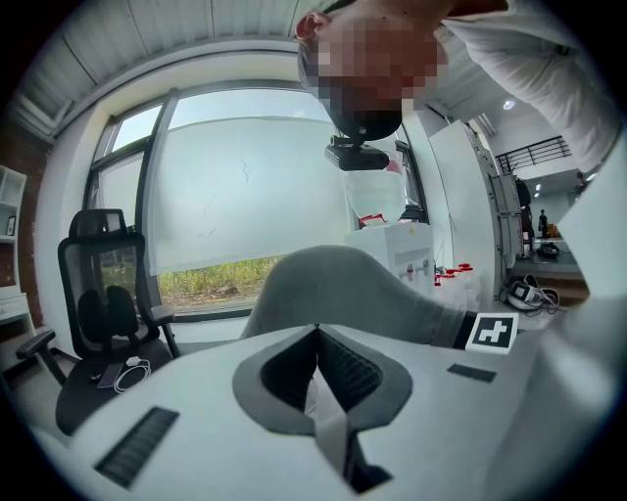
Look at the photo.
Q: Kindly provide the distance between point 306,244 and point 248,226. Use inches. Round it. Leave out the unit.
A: 17
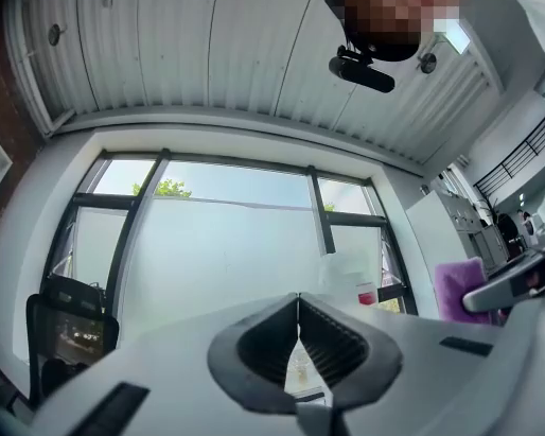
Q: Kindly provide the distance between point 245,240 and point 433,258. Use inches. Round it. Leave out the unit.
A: 66
